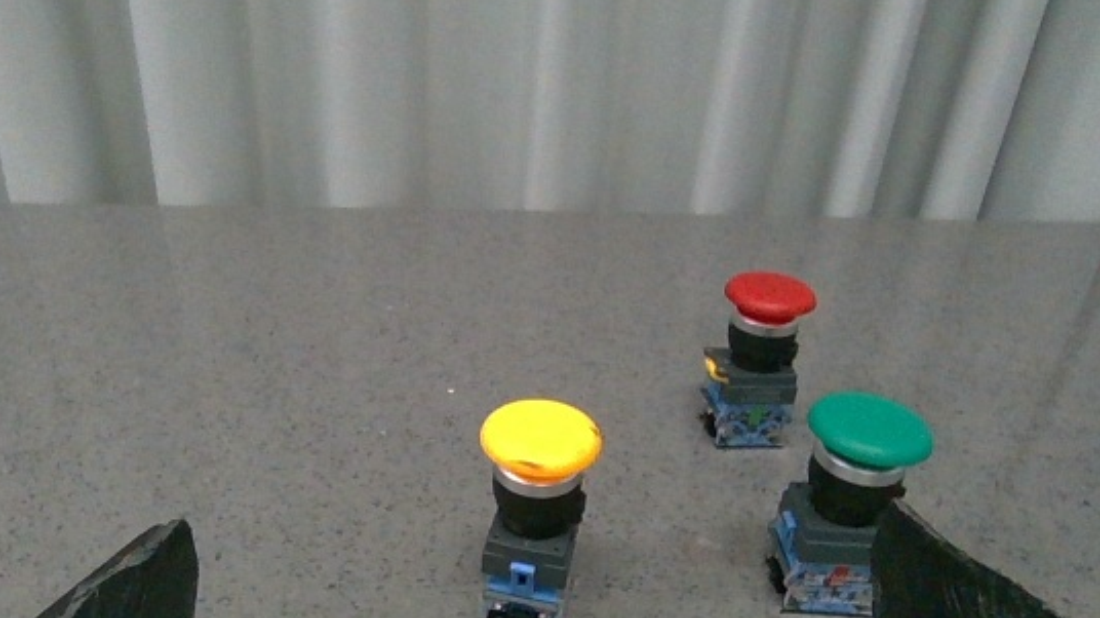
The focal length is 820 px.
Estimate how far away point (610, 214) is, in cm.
68.5
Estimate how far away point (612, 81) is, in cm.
64.3
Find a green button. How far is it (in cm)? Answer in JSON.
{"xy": [867, 428], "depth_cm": 26.8}
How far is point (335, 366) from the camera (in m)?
0.449
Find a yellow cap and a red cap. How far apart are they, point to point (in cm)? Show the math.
Yellow cap: pixel (542, 442), depth ≈ 26.1 cm
Red cap: pixel (770, 298), depth ≈ 35.4 cm
Difference in the image plane ≈ 12.2 cm
Depth difference = 35.4 - 26.1 = 9.3 cm
Distance = √(difference in the image plane² + depth difference²) = √(12.2² + 9.3²) = 15.3 cm
